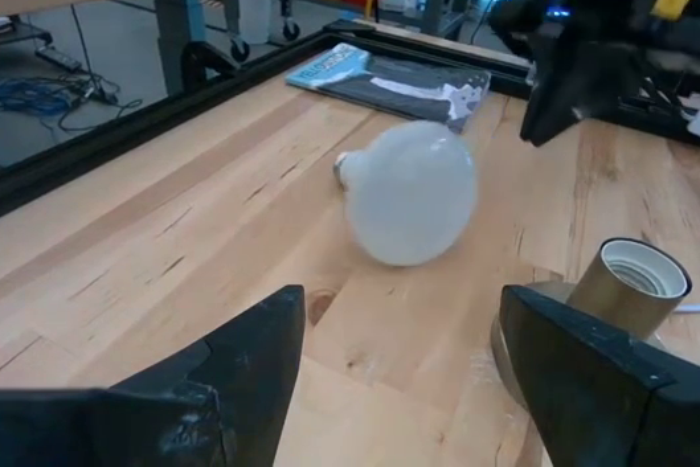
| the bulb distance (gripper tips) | 159mm. |
